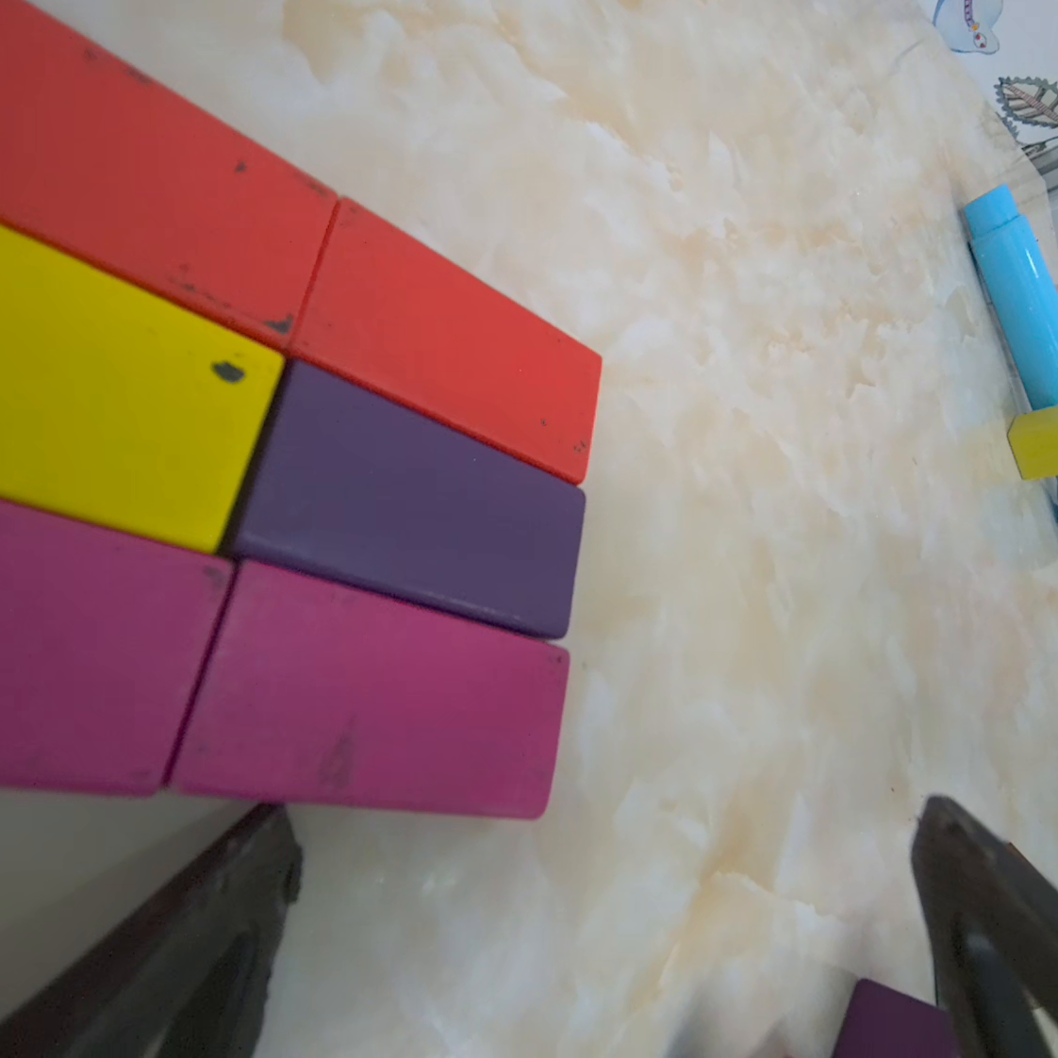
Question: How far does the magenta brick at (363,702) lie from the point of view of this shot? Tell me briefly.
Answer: Its depth is about 9.5 centimeters.

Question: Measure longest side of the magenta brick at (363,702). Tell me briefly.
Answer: Around 5.8 centimeters, longest side.

